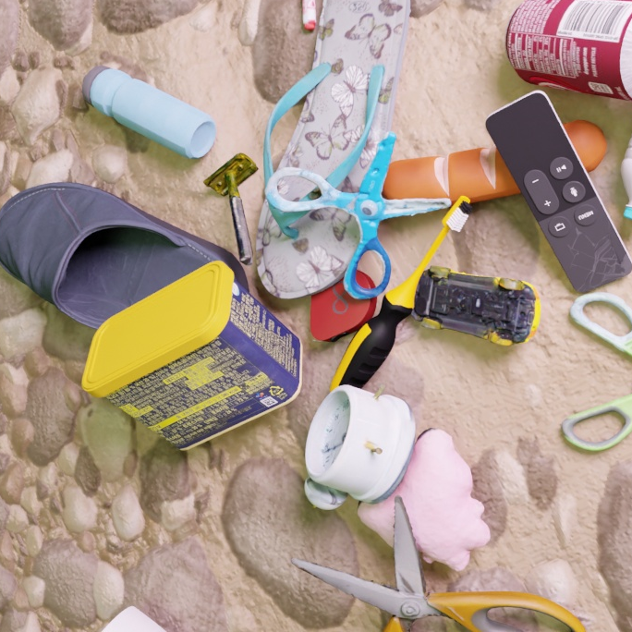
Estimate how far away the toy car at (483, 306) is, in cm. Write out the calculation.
Edge pixels: (415, 292), (539, 317)
Physical span parallel to the image plane ≈ 9.4 cm
Apparent span = sqrt((539 - 415)^2 + (317 - 292)^2) = 126 px
Focal length ≈ 850 px
Depth = focal length * physical span / apparent span = 850 * 9.4 / 126 = 63.4 cm
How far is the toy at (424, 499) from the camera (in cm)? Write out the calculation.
Edge pixels: (451, 435), (371, 530)
Physical span parallel to the image plane ≈ 9.3 cm
Apparent span = sqrt((451 - 371)^2 + (530 - 435)^2) = 124 px
Depth = focal length * physical span / apparent span = 850 * 9.3 / 124 = 63.8 cm
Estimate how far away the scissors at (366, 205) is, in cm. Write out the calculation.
Edge pixels: (265, 203), (450, 203)
Physical span parallel to the image plane ≈ 13.5 cm
Apparent span = 450 - 265 = 185 px
Depth = focal length * physical span / apparent span = 850 * 13.5 / 185 = 62.0 cm
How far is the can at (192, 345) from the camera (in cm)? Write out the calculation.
Edge pixels: (88, 393), (257, 299)
Physical span parallel to the image plane ≈ 15.2 cm
Apparent span = sqrt((257 - 88)^2 + (393 - 299)^2) = 193 px
Depth = focal length * physical span / apparent span = 850 * 15.2 / 193 = 66.9 cm
